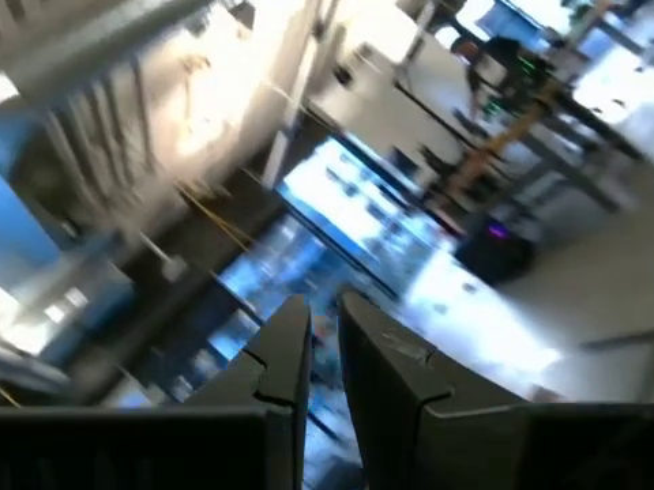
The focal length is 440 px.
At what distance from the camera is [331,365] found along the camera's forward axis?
4.629 meters

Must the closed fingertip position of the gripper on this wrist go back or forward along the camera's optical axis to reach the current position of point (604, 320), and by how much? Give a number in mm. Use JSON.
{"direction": "forward", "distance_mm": 2162}

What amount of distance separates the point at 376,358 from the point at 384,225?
15.085 feet

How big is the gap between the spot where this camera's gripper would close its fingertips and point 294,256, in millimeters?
4620

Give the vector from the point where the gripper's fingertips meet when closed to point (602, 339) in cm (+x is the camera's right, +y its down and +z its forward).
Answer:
(128.0, 42.4, 206.1)

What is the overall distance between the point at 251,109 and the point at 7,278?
8.173 ft

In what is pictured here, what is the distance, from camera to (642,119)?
3762 millimetres

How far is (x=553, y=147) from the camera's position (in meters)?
3.373

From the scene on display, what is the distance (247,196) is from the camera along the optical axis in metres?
4.790

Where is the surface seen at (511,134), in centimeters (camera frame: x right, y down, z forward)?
(134.5, -81.5, 336.4)

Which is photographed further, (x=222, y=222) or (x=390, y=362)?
(x=222, y=222)

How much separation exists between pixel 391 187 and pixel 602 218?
1.928 m

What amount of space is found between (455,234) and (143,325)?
3228 millimetres

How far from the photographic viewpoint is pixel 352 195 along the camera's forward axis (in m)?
4.686

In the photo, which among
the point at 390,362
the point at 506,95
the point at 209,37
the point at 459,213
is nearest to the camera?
the point at 390,362

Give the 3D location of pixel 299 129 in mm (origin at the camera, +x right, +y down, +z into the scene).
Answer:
(-310, -1246, 4801)

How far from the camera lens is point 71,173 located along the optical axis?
2815mm

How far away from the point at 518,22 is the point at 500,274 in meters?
2.131

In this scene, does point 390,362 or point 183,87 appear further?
point 183,87

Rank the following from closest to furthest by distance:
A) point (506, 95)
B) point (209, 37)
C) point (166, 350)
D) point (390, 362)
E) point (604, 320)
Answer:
1. point (390, 362)
2. point (604, 320)
3. point (209, 37)
4. point (506, 95)
5. point (166, 350)

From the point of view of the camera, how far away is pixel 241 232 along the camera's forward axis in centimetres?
473.0

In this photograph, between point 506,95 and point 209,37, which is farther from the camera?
point 506,95

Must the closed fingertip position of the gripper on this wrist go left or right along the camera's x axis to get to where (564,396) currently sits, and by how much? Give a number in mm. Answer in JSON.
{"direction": "right", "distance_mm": 1069}

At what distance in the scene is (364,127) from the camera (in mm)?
4557

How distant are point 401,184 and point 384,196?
8.03 inches

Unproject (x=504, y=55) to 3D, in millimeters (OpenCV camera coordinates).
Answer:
(1359, -1462, 3513)

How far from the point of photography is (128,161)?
328.1 centimetres
